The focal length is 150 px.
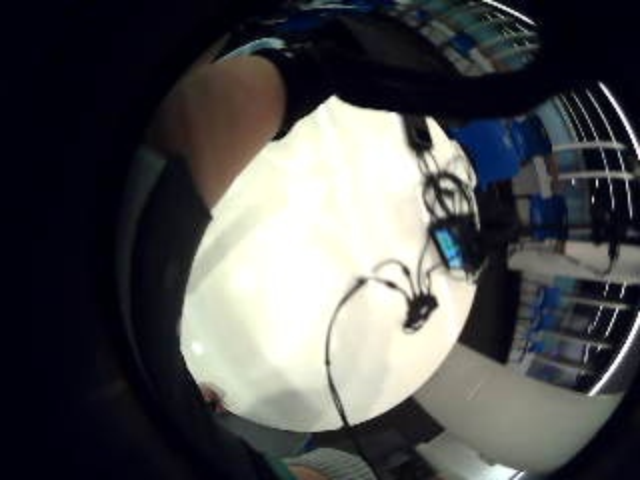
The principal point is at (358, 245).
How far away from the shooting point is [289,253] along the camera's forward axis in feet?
0.825

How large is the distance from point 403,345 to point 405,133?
520 millimetres

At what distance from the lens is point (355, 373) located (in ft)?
0.945

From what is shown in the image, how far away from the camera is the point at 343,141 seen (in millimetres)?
273

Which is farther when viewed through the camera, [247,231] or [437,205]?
[437,205]

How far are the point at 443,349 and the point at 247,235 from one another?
0.559 metres

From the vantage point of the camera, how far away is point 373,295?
299 millimetres

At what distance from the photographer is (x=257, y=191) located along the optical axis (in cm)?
23.0

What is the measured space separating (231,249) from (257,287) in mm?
85

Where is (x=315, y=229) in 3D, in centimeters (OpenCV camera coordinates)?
(-7.6, -2.9, 26.2)

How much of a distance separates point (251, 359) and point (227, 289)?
171 mm

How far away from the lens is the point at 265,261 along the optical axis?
0.793 feet

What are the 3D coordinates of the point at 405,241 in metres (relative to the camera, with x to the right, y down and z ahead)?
(0.100, -0.009, 0.314)

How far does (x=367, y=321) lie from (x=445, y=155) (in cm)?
49.2

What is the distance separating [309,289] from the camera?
261 mm

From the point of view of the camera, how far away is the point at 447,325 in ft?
1.123

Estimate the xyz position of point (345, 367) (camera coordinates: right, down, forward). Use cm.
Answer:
(-2.9, 27.8, 28.3)

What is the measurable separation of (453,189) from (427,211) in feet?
0.392

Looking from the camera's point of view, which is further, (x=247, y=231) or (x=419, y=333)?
(x=419, y=333)

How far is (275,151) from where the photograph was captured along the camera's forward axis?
9.18 inches
